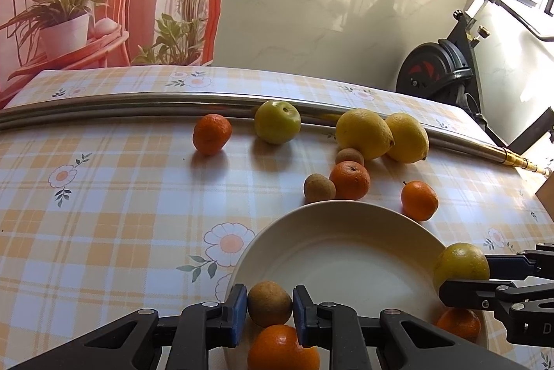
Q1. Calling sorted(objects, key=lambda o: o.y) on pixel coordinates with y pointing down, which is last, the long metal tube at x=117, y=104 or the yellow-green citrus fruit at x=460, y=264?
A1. the yellow-green citrus fruit

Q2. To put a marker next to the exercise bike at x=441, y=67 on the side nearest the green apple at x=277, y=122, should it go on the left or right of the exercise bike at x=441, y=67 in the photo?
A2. left

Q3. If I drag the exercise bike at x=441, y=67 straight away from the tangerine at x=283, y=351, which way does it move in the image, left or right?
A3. right

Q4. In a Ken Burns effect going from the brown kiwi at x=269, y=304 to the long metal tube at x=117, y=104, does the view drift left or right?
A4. left

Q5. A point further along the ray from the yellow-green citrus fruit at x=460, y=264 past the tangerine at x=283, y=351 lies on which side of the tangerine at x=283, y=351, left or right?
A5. left

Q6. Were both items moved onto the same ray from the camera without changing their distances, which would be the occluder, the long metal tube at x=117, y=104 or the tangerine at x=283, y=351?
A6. the tangerine

